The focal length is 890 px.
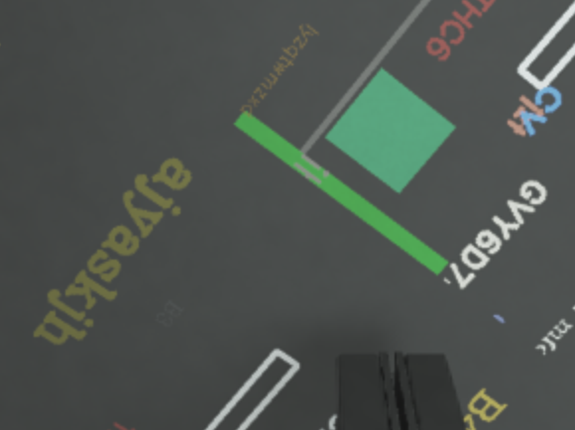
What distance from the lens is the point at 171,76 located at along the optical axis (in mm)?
110

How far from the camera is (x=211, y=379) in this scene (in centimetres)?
12.5

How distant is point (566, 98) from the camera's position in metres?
0.11

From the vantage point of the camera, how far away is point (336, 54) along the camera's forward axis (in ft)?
0.36

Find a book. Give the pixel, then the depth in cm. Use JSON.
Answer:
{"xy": [318, 139], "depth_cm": 11.3}
